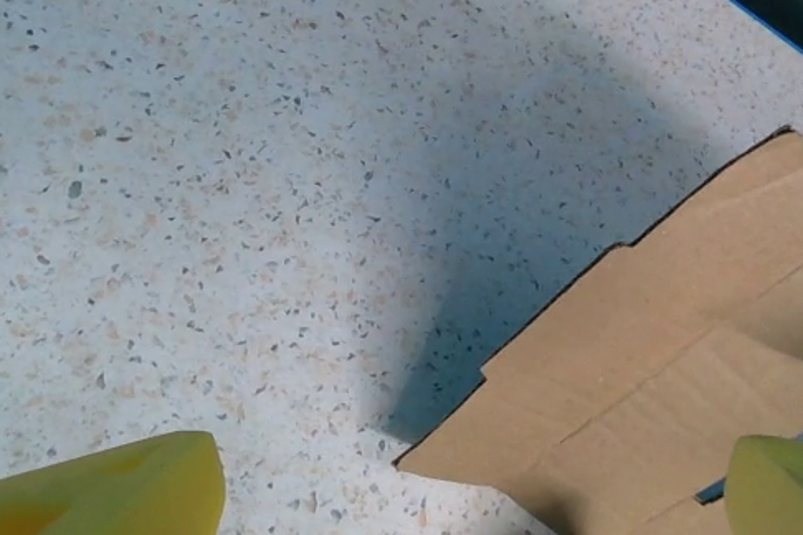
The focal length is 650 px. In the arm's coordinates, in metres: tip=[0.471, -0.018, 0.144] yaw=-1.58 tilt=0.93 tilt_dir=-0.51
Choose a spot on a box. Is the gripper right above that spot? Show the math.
Box: pixel (729, 364)
Where the gripper would land: (248, 445)
Gap right in the picture ~ 0.118 m
Gap up in the picture ~ 0.025 m
Picture right, in the arm's axes = (cos(yaw), sin(yaw)) = (cos(-1.58), sin(-1.58)) = (-0.009, -1.000)
Picture up, in the arm's axes = (-sin(yaw), cos(yaw)) = (1.000, -0.009)
Move = gap right * picture right + gap up * picture up = 0.118 * (-0.009, -1.000) + 0.025 * (1.000, -0.009) = (0.024, -0.118) m
New position = tip + move = (0.471, -0.018) + (0.024, -0.118) = (0.495, -0.136) m
Distance to move = sqrt(0.024**2 + (-0.118)**2) = 0.120 m
Lined up (within 0.02 m)? 0.120 >= 0.02, so no
